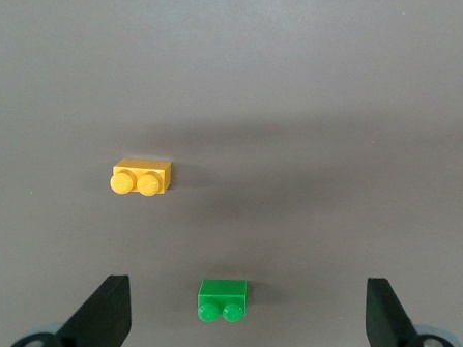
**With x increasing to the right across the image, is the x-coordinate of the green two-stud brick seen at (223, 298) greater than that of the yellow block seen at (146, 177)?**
yes

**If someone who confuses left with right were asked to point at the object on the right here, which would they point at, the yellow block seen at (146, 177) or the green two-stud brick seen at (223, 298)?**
the yellow block

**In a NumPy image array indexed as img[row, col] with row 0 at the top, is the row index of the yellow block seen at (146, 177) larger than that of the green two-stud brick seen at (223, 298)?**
no

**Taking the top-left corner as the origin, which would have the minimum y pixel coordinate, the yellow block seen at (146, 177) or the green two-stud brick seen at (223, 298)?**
the yellow block

